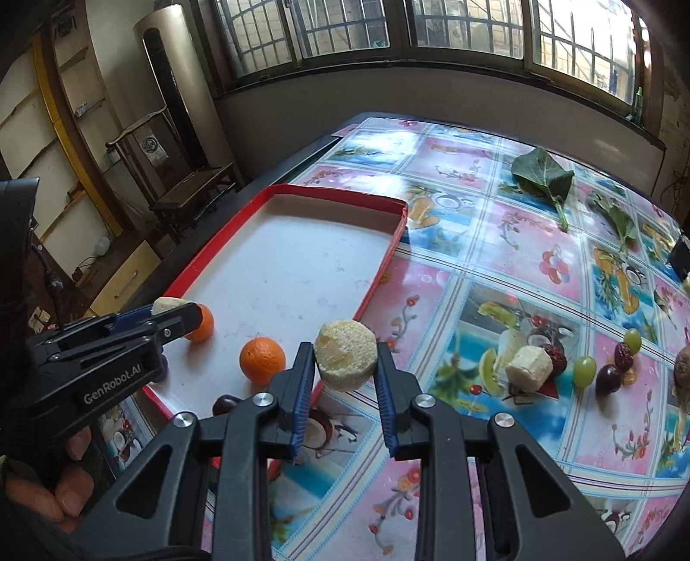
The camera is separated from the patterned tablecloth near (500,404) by 15.6 cm.
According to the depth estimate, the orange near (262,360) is 17.7 cm from the camera.
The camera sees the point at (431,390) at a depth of 17.6 cm.
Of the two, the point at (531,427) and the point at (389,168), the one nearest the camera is the point at (531,427).
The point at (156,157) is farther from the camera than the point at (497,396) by 98.3 cm.
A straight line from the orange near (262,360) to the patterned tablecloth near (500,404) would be 17.7 cm long.
